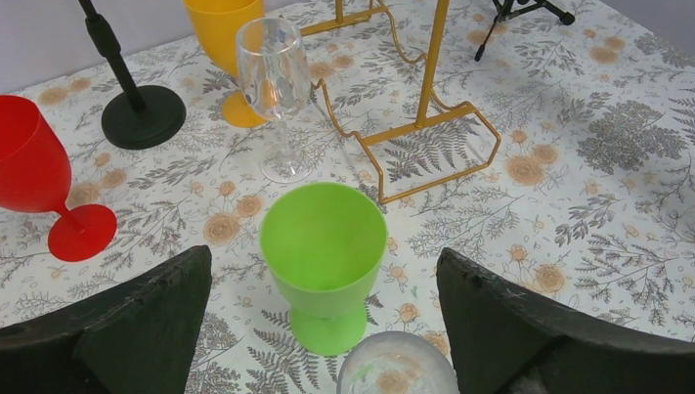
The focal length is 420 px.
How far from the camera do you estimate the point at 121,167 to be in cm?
51.1

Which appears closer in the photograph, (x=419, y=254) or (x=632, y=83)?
(x=419, y=254)

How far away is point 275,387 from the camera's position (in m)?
0.371

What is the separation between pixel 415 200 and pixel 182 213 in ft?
0.886

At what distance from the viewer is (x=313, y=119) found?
0.564 m

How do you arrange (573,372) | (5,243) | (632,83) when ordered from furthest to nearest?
(632,83), (5,243), (573,372)

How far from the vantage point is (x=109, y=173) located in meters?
0.505

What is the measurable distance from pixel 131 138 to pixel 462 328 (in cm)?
51.9

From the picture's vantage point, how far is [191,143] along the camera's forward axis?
536 millimetres

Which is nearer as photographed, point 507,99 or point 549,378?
point 549,378

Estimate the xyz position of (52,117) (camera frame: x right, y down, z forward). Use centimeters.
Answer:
(-41.0, -11.0, 55.9)

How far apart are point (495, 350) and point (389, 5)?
722mm

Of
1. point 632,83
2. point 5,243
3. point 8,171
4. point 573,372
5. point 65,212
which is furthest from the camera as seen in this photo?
point 632,83

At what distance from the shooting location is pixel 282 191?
0.495m

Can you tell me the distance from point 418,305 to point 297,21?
50.3cm

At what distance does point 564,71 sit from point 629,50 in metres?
0.121

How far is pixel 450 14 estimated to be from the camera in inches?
27.91

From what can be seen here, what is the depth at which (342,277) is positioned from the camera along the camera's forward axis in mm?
351

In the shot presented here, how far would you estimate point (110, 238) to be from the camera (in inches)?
17.80

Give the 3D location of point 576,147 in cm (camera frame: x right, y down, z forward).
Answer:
(28.9, -6.3, 54.4)

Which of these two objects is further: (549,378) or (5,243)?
(5,243)

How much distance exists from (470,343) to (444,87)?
538 mm

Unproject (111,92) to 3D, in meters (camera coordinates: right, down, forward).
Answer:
(-0.342, -0.151, 0.590)
